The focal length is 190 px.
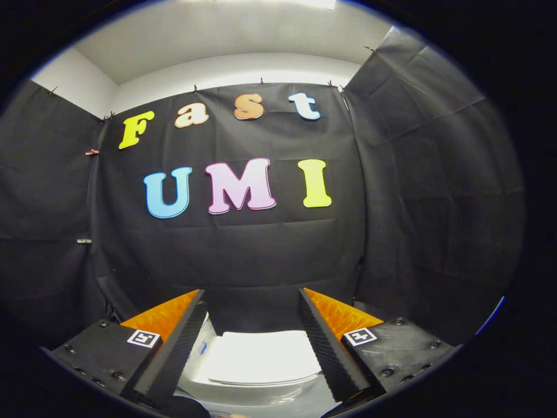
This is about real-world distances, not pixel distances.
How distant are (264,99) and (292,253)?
1176 millimetres

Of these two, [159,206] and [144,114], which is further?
[144,114]

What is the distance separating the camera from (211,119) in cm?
105.9

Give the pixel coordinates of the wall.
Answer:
[231, 66]

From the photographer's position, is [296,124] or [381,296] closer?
[381,296]

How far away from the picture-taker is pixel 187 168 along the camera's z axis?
952mm

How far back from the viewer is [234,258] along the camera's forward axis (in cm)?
88.0

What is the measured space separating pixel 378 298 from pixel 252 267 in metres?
0.75

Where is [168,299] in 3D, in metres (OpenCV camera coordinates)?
(-0.597, 0.582, 0.814)

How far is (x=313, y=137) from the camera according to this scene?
1.07 m

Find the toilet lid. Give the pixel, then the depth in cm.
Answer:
(263,357), 44.1 cm

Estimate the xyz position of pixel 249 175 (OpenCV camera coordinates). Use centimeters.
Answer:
(-14.6, -20.4, 96.8)

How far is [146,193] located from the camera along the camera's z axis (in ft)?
2.97

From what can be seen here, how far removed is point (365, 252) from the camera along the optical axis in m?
0.99

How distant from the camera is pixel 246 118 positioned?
1.08m

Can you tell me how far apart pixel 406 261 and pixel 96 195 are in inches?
76.71

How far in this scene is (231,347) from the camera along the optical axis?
49.5 cm

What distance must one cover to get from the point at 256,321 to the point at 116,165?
1.48 meters

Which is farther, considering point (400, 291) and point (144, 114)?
point (144, 114)
